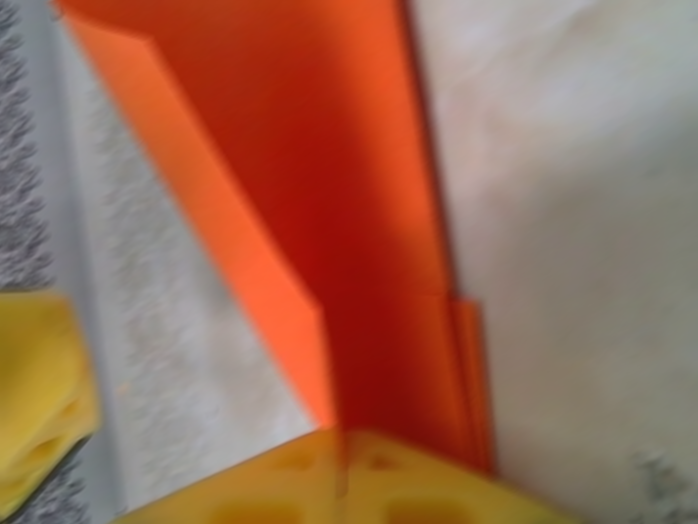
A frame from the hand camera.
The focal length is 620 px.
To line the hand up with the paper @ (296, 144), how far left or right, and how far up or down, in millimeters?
Left: 8 mm; up: 42 mm

